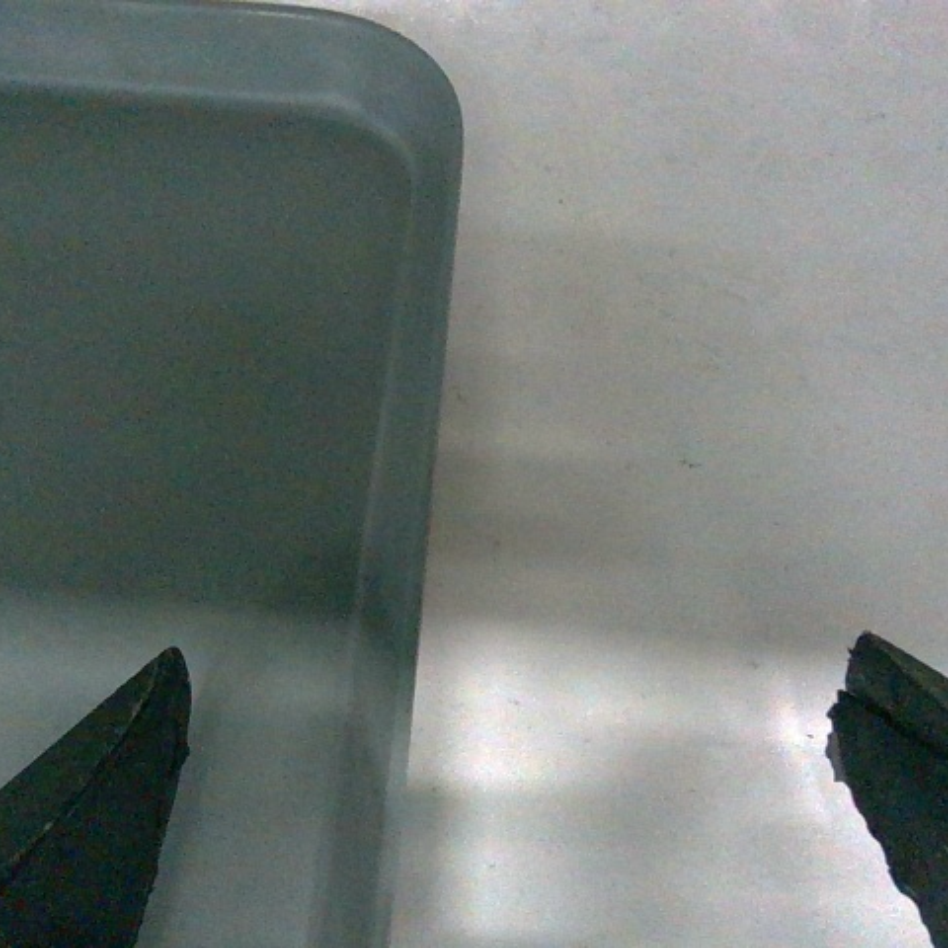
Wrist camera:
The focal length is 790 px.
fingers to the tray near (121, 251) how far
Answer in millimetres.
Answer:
The fingertips are 106 mm from the tray near (121, 251).
